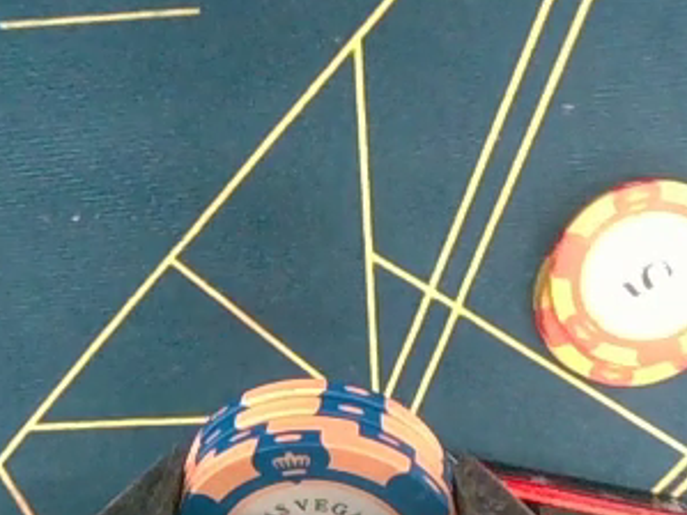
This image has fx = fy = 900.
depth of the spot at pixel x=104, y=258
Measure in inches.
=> 7.9 inches
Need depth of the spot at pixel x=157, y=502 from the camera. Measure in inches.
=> 4.6 inches
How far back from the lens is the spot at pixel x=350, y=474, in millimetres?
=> 116 millimetres
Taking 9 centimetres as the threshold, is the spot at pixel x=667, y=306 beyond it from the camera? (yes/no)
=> yes
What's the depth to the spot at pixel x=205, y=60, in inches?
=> 7.4 inches
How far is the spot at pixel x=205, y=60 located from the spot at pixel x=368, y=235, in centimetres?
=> 5.0 centimetres
